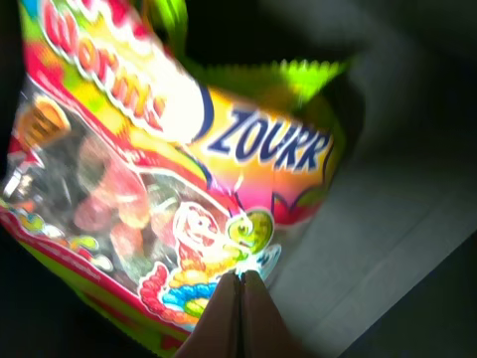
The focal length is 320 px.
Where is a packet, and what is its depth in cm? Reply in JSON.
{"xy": [162, 189], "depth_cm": 10.2}
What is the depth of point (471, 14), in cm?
10.1
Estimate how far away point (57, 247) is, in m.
0.126
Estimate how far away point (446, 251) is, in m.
0.130
